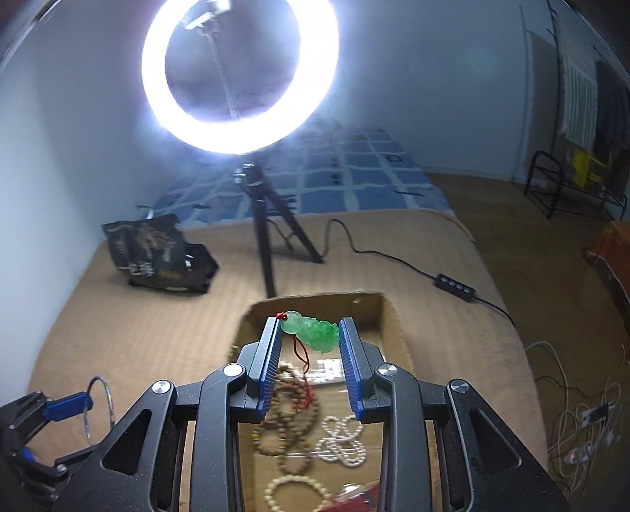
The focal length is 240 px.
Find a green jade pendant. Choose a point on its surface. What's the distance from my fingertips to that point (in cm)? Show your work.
Where the fingertips would meet: at (312, 329), depth ≈ 12.9 cm
Green jade pendant: at (313, 330), depth ≈ 11.7 cm
Forward = object depth - fingertip depth = 11.7 - 12.9 = -1.2 cm
Right of the fingertips ≈ 0.1 cm
Down from the fingertips ≈ -0.3 cm
Distance = sqrt(forward^2 + right^2 + down^2) = sqrt((-1.2)^2 + 0.1^2 + (-0.3)^2) = 1.2 cm
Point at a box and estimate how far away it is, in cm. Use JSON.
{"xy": [390, 331], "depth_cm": 25.2}
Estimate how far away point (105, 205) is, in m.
0.557
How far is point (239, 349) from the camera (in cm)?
23.8
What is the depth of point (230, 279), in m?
0.408
